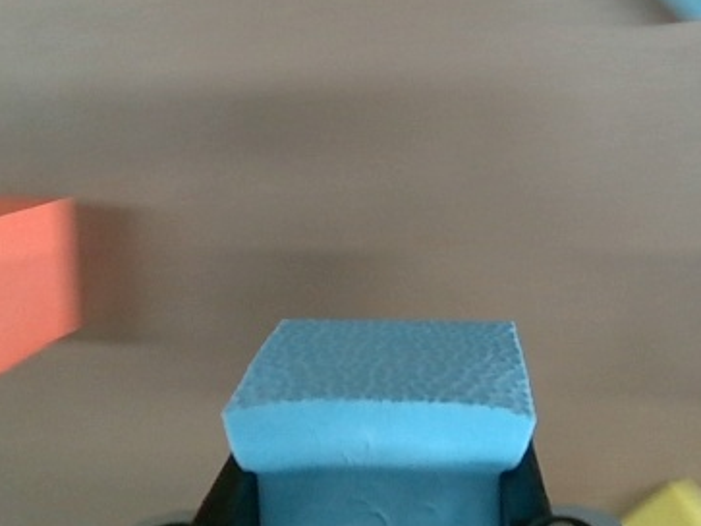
> How much is the distance from the light blue block at (377, 455) to the spot at (429, 420), in cm? Answer in a sentence.
Going straight from the light blue block at (377, 455) to the spot at (429, 420) covers 1.1 cm.
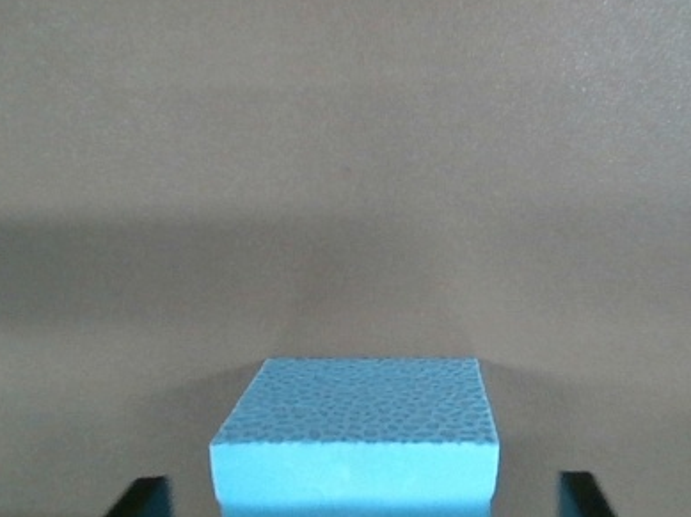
> How much is the distance from the spot at (322, 416) to the spot at (395, 297), in cm? Answer in a sentence.
Going straight from the spot at (322, 416) to the spot at (395, 297) covers 5.2 cm.
